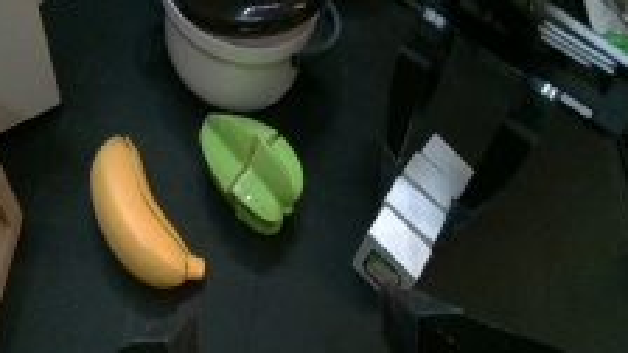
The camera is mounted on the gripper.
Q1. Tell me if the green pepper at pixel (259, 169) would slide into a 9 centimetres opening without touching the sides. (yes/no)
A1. Yes.

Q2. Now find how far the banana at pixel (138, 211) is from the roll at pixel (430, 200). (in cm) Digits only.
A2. 18.8

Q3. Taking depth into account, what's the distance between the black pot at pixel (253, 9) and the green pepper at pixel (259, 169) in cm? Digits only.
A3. 8.2

